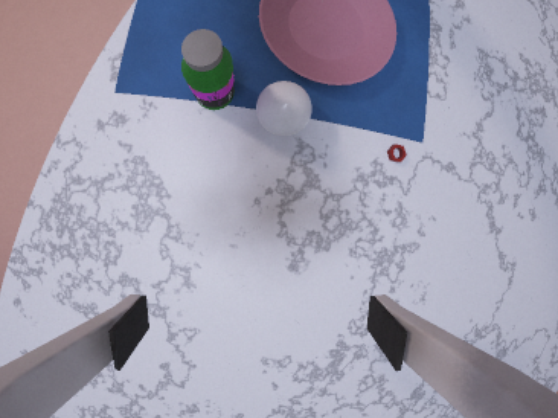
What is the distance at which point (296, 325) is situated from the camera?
395 mm

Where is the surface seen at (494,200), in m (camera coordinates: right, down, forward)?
(0.300, -0.010, 0.412)

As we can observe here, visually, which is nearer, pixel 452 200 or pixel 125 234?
pixel 125 234

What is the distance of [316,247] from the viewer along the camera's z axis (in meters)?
0.388

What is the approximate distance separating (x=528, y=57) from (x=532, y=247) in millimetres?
295

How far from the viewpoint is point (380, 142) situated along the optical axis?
385mm

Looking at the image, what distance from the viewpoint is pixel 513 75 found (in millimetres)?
400

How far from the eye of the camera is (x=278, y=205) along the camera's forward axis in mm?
379

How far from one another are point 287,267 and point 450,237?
0.217m

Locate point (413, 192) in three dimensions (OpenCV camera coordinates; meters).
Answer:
(0.164, -0.019, 0.396)

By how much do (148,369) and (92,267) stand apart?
0.485 feet

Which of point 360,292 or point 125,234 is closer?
point 125,234

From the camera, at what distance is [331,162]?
14.99 inches

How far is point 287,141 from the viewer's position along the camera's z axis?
14.69 inches

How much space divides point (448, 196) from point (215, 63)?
1.070 feet

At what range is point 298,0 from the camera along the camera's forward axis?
0.353 m
